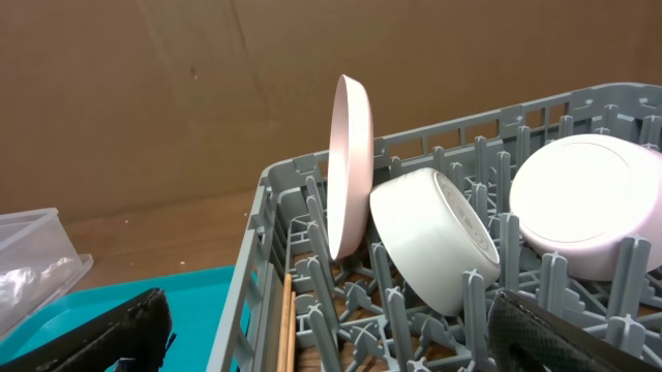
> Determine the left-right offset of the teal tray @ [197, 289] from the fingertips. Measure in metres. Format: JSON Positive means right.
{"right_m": -0.163}
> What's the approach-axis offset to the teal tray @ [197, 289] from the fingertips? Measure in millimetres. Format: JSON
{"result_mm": 248}
